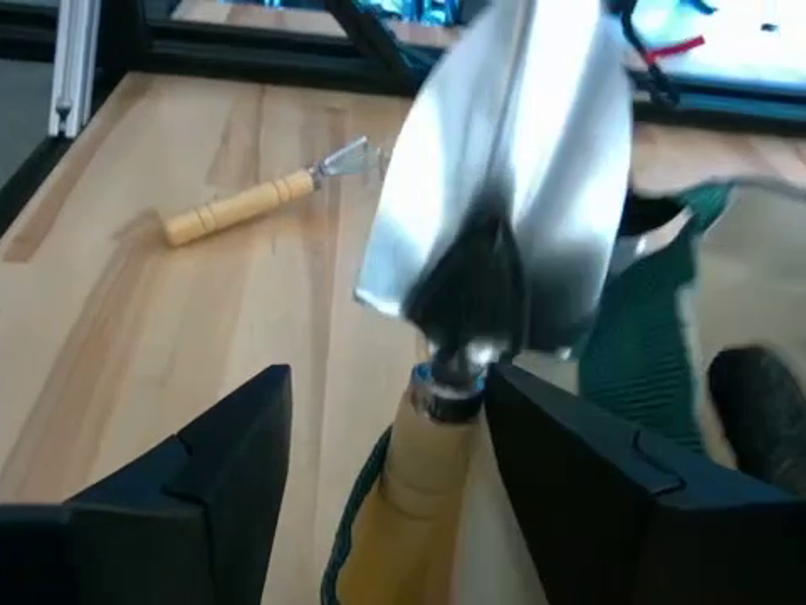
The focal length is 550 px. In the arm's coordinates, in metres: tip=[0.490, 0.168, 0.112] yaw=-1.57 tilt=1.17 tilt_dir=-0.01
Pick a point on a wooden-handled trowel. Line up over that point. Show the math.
Wooden-handled trowel: at (496, 185)
Going straight down, the gripper lands at: (367, 599)
Error right in the image ≈ 0.014 m
Error up in the image ≈ 0.017 m
Image right, in the arm's axes = (cos(yaw), sin(yaw)) = (cos(-1.57), sin(-1.57)) = (0.001, -1.000)
Image up, in the arm's axes = (-sin(yaw), cos(yaw)) = (1.000, 0.001)
Move = error right * image right + error up * image up = 0.014 * (0.001, -1.000) + 0.017 * (1.000, 0.001) = (0.017, -0.014) m
Goal = tip + move = (0.490, 0.168) + (0.017, -0.014) = (0.507, 0.154) m
Length of the move = sqrt(0.017^2 + (-0.014)^2) = 0.022 m
Lined up already (within 0.02 m)? 0.022 >= 0.02, so no
